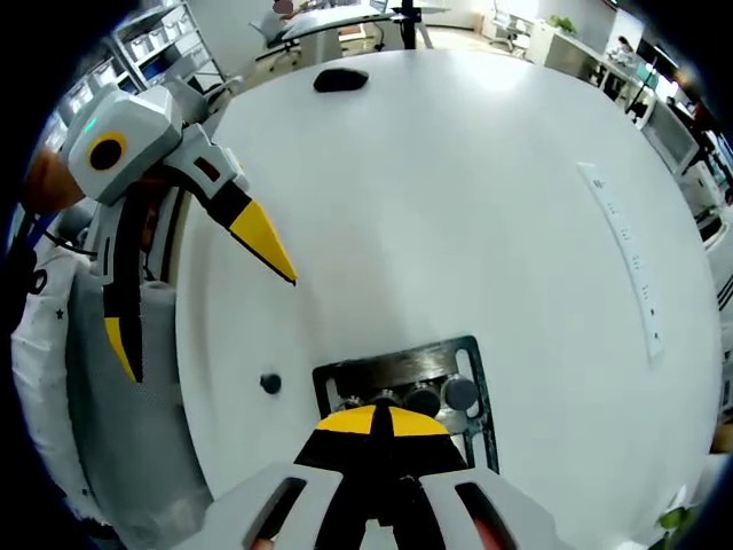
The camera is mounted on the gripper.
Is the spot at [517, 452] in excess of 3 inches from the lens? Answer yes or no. yes
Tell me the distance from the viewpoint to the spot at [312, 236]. 8.9 inches
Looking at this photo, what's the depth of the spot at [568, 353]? 6.8 inches
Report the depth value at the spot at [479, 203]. 8.7 inches
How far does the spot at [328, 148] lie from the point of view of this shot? 10.2 inches
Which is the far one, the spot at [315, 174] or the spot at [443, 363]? the spot at [315, 174]
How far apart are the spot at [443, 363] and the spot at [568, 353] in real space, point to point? 5.6 inches
